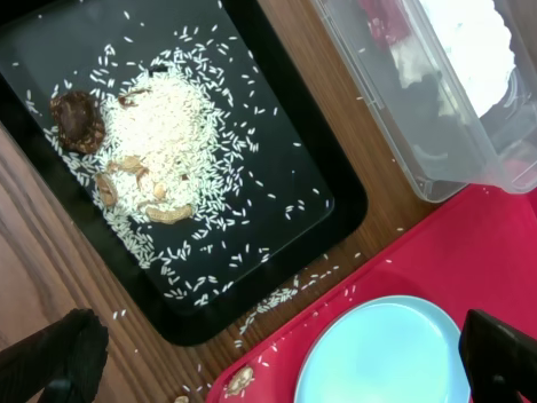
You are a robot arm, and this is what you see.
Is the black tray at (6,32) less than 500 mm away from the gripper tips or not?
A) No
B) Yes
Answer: B) Yes
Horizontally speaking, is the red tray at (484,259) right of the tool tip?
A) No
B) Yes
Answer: B) Yes
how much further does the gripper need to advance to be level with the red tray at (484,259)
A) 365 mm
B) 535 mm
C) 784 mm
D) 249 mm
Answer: D) 249 mm
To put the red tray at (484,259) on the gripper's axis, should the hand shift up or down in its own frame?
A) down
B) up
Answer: A) down
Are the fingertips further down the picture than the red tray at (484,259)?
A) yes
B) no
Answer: A) yes
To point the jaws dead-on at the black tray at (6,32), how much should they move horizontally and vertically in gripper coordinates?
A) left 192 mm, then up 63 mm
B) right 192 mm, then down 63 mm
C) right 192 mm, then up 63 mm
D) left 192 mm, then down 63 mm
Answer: A) left 192 mm, then up 63 mm
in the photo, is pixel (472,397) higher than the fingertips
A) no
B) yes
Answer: A) no
